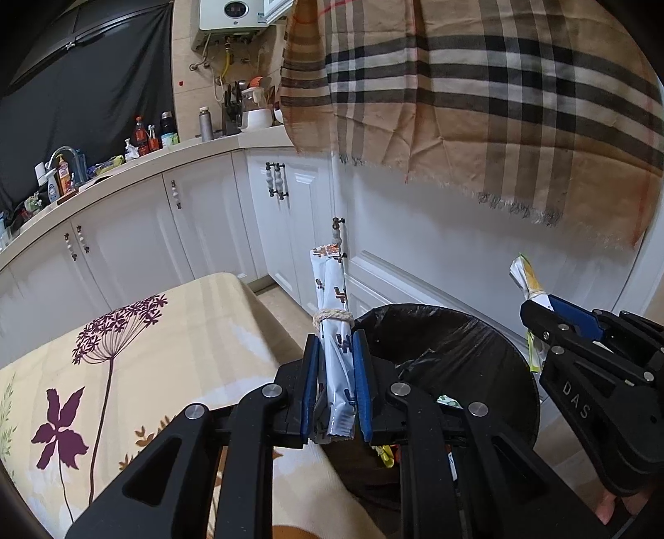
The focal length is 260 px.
**Question:** How far from the camera would you say pixel (228, 322) is? Round it.
**Answer:** Pixel (228, 322) sits about 0.23 metres away.

**Question:** How far off is pixel (538, 398) from whoever took this picture? Round it.
**Answer:** About 0.19 metres from the camera.

**Question:** Tell me if pixel (337, 386) is beyond 0.062 metres from the camera.
**Answer:** Yes

**Question:** How far back from the lens is pixel (442, 273)? Round it.
**Answer:** About 0.41 metres.

**Question:** Is pixel (309, 114) more in the foreground than pixel (202, 331)?
**Answer:** No

**Question:** How far into the scene is pixel (521, 403), counting from the camera? Round it.
**Answer:** Maybe 0.21 metres.

**Question:** Could you tell me how far apart pixel (442, 273) and pixel (538, 398) really are? Round it.
**Answer:** My estimate is 0.27 metres.

**Question:** Based on this photo, what's the distance between pixel (521, 403) and pixel (202, 331)? Round it.
**Answer:** It's about 0.36 metres.

